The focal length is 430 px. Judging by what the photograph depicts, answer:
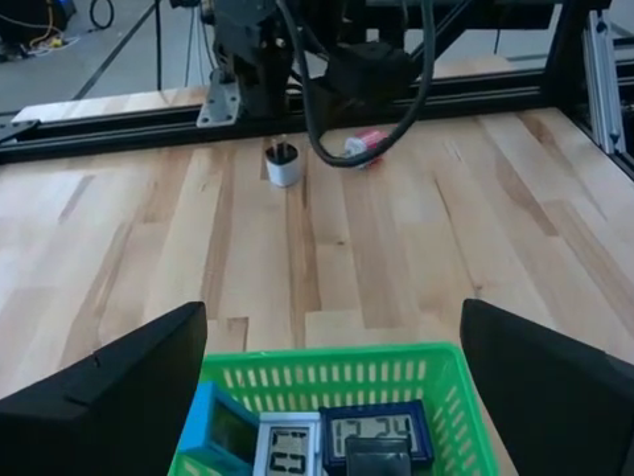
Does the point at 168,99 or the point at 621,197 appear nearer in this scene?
the point at 621,197

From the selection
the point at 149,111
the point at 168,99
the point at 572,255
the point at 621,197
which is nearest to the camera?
the point at 572,255

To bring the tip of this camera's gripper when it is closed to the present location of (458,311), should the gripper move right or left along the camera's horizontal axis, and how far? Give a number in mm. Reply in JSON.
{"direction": "right", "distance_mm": 100}

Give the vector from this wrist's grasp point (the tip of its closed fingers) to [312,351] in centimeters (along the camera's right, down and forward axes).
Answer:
(-0.7, 4.3, 13.0)

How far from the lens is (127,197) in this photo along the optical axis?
45.9 cm

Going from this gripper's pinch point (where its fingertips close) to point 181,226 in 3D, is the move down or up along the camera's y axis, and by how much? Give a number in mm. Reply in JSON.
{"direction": "up", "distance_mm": 31}

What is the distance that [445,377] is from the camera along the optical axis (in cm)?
23.8

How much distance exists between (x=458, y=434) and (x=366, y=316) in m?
0.12

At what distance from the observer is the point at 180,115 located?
56.2 centimetres

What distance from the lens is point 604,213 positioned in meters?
0.39

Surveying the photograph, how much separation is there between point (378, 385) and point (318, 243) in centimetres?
15.9

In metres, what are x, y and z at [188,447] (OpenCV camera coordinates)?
(-0.062, 0.100, 0.199)

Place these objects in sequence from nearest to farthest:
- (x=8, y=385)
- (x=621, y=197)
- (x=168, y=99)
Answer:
(x=8, y=385) < (x=621, y=197) < (x=168, y=99)

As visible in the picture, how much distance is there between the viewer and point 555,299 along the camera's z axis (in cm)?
32.3

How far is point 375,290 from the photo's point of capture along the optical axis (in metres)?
0.34

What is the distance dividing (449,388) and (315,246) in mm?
182

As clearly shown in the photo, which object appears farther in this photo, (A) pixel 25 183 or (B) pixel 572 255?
(A) pixel 25 183

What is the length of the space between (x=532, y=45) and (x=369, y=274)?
51.7cm

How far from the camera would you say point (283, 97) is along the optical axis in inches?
18.97

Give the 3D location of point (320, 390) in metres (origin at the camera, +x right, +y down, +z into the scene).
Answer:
(0.002, 0.091, 0.253)

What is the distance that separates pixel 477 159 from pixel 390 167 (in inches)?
3.64

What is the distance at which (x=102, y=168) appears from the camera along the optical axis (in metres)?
0.51

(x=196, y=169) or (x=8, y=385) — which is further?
(x=196, y=169)

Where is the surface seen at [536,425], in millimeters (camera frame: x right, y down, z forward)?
(40, 34, 80)

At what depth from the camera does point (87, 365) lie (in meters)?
0.07

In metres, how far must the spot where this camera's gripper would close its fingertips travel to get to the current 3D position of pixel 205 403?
0.14

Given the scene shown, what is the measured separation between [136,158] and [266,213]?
0.699 feet
